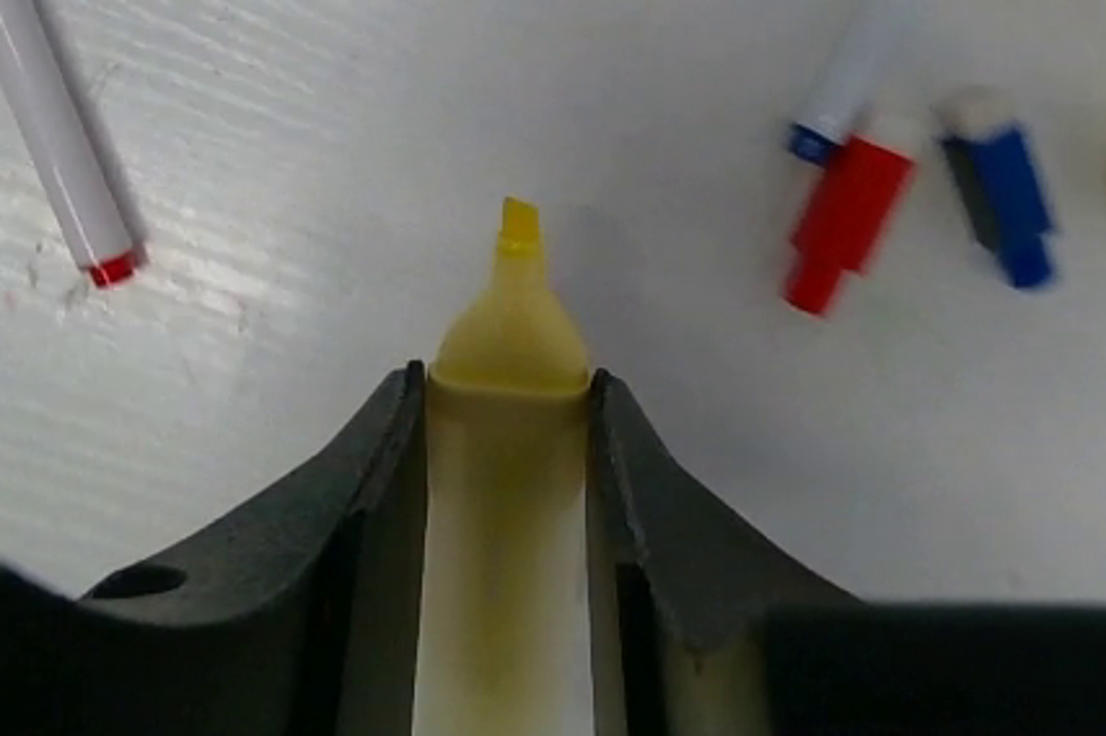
Which side edge of the frame is the red cap at <856, 198> farthest from: right or left? Format: JSON Answer: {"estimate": "left"}
If an object at the centre and the red cap at <856, 198> were listed from left to right, would the red cap at <856, 198> be listed after or before the centre object? Format: JSON Answer: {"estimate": "after"}
